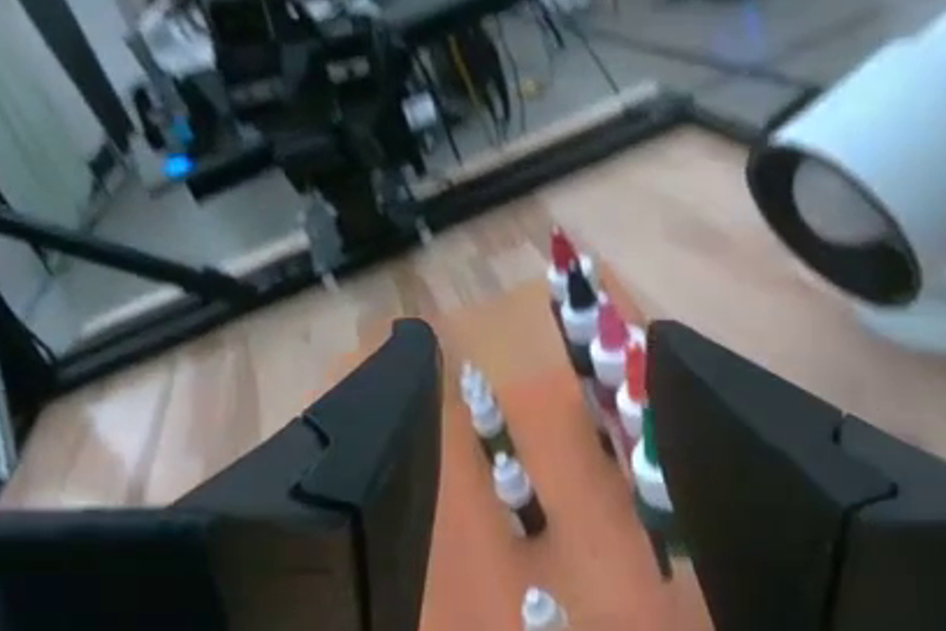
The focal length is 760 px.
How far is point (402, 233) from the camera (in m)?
0.772
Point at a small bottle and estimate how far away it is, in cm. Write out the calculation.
Location: (513, 488)
Opposite edges: (496, 454), (537, 535)
Span in the image = √((537 - 496)² + (535 - 454)²) = 91 px
Actual span ≈ 4.6 cm
Depth = focal length · actual span / span in the image = 760 · 4.6 / 91 = 38.4 cm
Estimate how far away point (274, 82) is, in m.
0.585
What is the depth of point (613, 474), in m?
0.411
